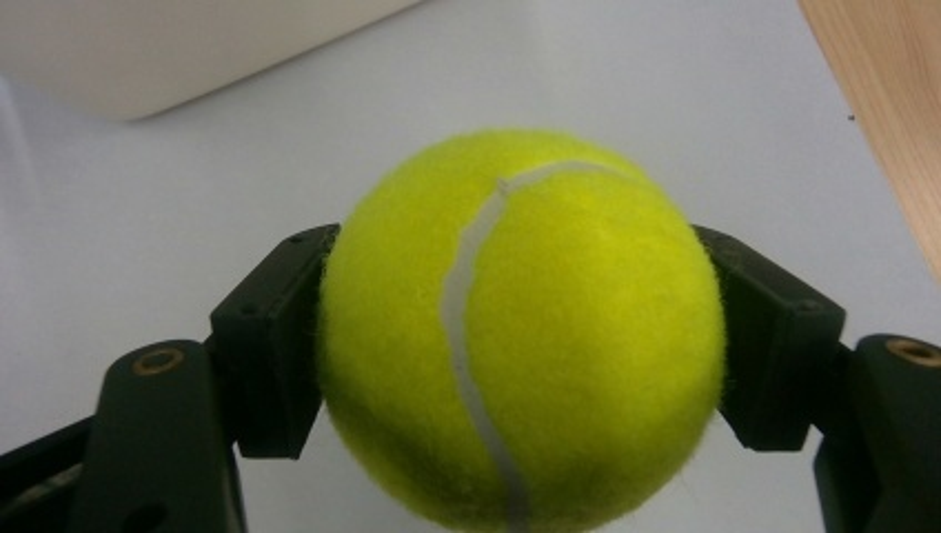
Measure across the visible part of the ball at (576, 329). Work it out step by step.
Physical span ≈ 6.4 cm
Edges: (318, 329), (722, 329)
Span in the image = 722 - 318 = 404 px
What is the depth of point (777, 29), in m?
0.252
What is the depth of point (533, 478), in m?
0.064
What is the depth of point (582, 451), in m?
0.063
